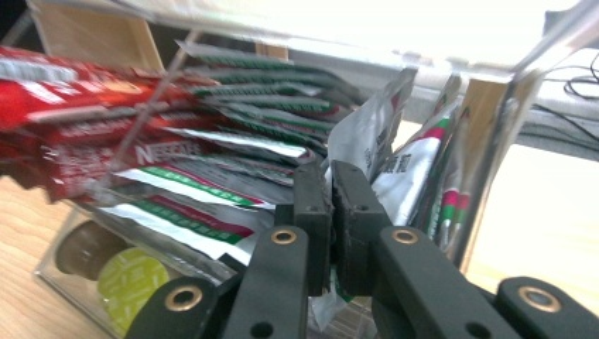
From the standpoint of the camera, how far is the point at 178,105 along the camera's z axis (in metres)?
0.148

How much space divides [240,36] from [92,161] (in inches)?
3.18

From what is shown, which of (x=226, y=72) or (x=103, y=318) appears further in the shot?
(x=103, y=318)

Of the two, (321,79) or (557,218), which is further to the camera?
(557,218)

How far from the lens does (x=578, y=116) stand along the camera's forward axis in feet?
4.828

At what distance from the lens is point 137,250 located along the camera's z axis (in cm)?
23.9

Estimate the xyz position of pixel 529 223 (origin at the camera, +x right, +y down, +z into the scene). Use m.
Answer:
(0.254, 0.061, 0.336)

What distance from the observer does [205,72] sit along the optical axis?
0.470 feet

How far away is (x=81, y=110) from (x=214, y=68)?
5.6cm

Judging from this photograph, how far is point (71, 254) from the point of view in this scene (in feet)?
0.801

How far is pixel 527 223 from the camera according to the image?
0.336 meters

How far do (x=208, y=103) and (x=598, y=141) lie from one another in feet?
6.144

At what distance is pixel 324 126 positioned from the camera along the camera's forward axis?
0.431 ft

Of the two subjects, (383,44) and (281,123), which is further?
(281,123)

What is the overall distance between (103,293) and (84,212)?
131mm

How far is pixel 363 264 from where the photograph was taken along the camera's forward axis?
0.074m

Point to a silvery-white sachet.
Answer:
(368, 133)

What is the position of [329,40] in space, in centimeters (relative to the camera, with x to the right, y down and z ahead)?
(1.2, -4.9, 11.7)
